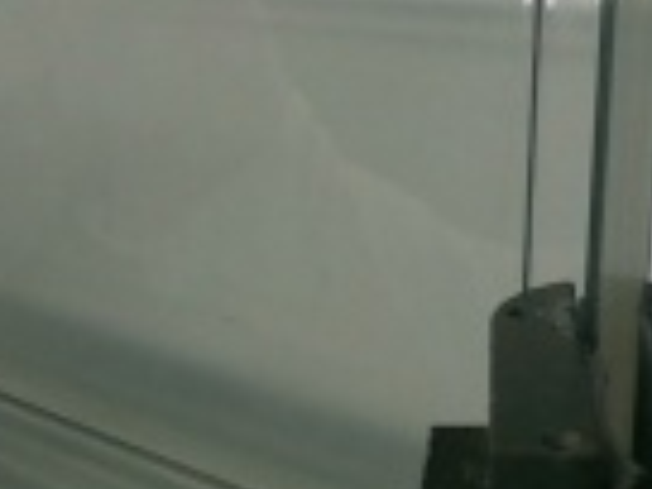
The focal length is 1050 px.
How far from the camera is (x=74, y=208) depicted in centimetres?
16.5

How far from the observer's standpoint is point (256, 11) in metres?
0.128

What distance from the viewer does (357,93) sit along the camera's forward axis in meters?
0.122

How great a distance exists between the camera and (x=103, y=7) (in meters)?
0.146

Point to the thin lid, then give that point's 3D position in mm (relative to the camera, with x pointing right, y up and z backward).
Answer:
[155, 141], at (-22, 14, -147)

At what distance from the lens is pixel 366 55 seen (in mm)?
119

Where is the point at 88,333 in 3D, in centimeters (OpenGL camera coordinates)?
(-3.6, -1.4, -17.3)

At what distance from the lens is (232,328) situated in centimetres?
15.0

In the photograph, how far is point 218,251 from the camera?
14.7 centimetres

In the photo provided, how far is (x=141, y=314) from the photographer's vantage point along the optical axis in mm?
164
